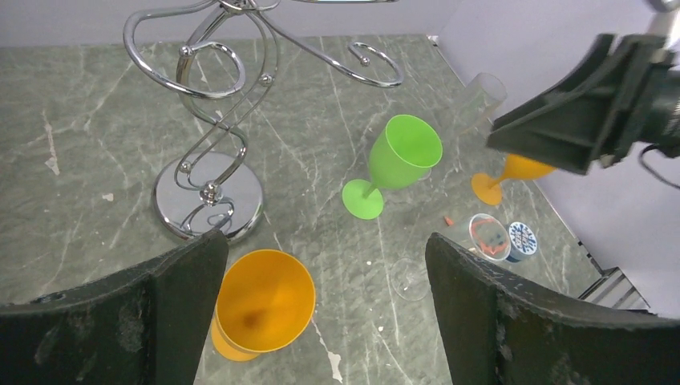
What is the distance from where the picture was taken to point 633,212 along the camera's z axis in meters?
0.68

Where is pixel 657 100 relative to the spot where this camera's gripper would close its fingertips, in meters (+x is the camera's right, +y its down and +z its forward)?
(0.231, -0.084, 0.093)

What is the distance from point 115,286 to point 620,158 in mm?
332

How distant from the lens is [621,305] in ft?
2.22

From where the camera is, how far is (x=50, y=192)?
41.2cm

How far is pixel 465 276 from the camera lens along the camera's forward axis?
0.10m

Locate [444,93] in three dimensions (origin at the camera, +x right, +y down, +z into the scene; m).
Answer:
(0.247, -0.237, 0.807)

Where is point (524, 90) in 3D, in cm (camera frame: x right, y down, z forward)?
(42.6, -23.9, 78.6)

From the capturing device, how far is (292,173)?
0.55m

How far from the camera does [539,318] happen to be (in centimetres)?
6.4

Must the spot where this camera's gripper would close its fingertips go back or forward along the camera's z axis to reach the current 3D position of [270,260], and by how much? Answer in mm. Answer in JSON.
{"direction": "forward", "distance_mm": 164}

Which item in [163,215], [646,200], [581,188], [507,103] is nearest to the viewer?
[163,215]

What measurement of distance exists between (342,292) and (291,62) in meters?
0.45

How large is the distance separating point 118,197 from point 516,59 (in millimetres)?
832

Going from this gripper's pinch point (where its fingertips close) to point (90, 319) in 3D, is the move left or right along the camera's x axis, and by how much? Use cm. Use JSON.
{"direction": "left", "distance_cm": 4.3}

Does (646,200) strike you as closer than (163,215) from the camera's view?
No

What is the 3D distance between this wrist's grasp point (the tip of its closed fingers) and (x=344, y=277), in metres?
0.36

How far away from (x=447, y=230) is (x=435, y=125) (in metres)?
0.25

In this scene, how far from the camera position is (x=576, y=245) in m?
0.72

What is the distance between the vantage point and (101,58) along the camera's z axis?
20.61 inches

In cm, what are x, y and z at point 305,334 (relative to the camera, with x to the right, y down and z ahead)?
(-4.2, 17.9, 44.0)

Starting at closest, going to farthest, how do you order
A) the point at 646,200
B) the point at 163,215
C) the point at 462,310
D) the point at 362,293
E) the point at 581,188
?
1. the point at 462,310
2. the point at 163,215
3. the point at 362,293
4. the point at 646,200
5. the point at 581,188

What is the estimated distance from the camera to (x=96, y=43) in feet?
1.75

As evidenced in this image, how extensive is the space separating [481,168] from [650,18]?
364mm

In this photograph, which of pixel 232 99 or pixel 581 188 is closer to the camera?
pixel 232 99

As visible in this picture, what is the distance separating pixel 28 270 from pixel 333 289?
34.9 cm

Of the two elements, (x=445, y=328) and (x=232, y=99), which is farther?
(x=232, y=99)
